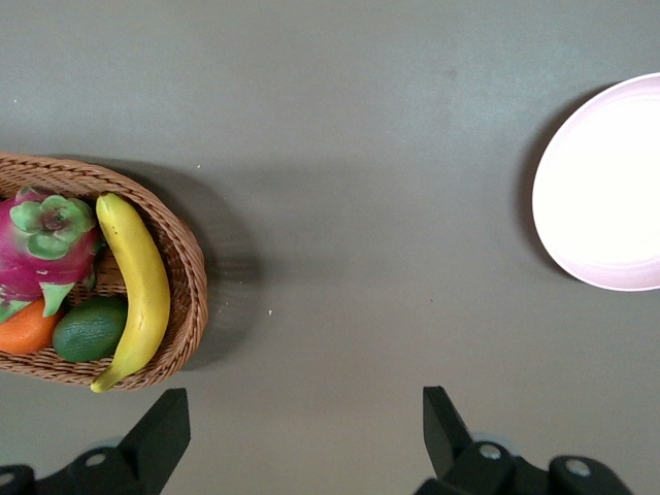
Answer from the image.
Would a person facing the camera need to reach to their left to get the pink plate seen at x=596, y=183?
yes
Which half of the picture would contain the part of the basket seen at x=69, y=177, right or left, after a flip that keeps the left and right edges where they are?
left
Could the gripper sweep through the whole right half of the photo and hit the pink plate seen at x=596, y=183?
yes
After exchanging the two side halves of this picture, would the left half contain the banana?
no
